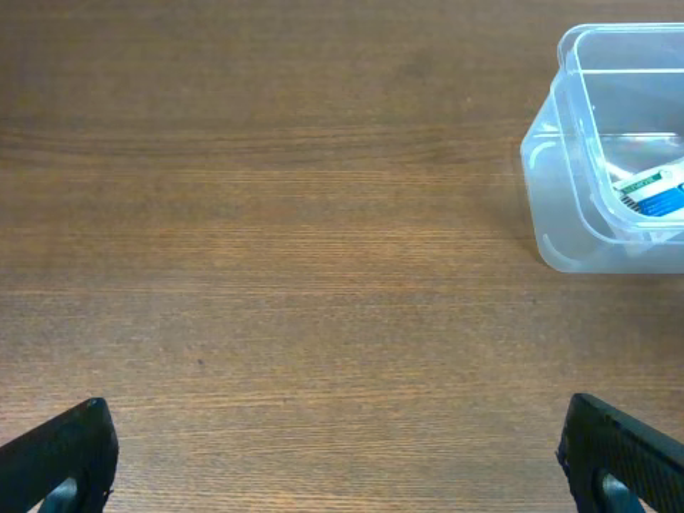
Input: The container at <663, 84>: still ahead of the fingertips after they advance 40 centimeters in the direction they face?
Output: No
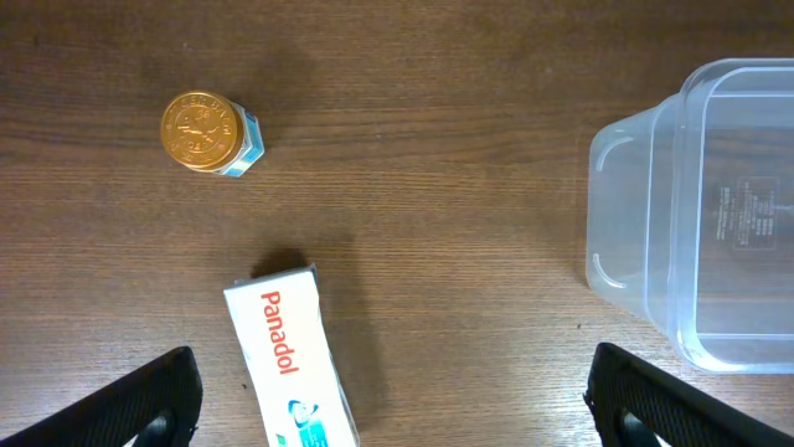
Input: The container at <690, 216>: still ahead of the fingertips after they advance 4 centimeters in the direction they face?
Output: Yes
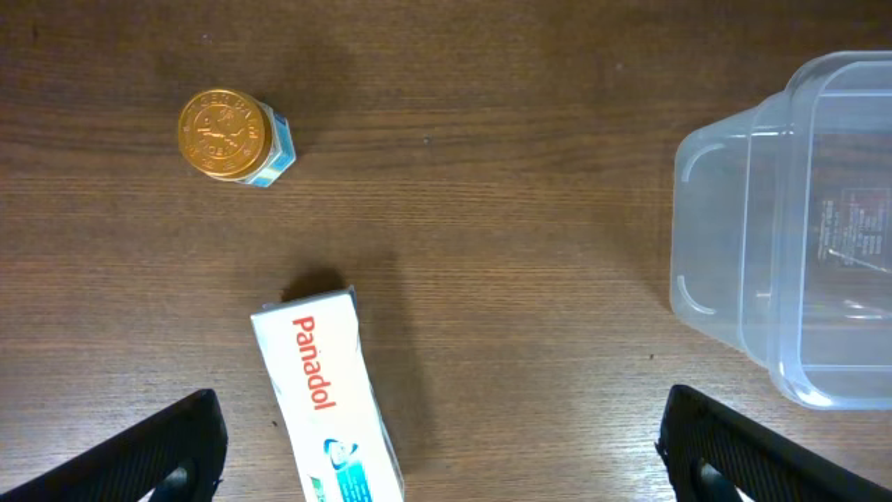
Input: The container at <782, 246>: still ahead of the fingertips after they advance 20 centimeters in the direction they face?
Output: No
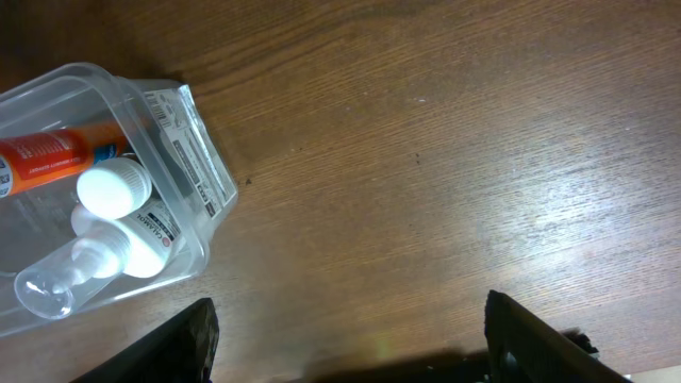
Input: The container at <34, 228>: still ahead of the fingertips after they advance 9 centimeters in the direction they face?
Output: Yes
